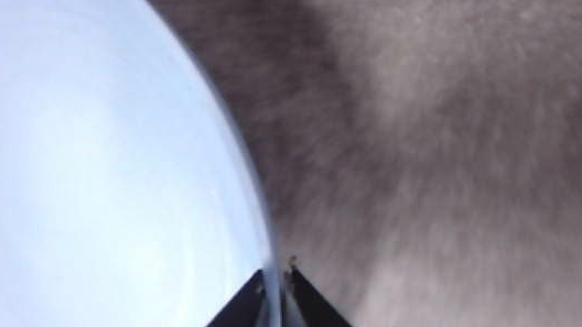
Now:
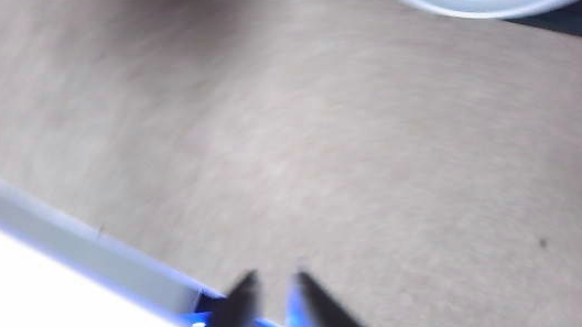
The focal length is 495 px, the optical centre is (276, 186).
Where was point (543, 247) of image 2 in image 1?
out of view
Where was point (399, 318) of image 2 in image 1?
out of view
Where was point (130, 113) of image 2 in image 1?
out of view
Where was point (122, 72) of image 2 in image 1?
out of view
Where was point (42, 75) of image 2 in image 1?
out of view
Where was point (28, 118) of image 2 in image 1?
out of view
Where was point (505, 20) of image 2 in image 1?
out of view
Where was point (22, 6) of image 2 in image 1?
out of view
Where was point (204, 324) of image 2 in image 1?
on the gripper
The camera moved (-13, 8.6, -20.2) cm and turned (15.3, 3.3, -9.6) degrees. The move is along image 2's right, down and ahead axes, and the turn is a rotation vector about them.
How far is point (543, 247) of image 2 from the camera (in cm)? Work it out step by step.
Same point in image 1: out of view, so can't triangulate
Depth by eye ~ 31.9 cm
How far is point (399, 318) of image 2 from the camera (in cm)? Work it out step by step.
Same point in image 1: out of view, so can't triangulate
Depth by eye ~ 34.7 cm
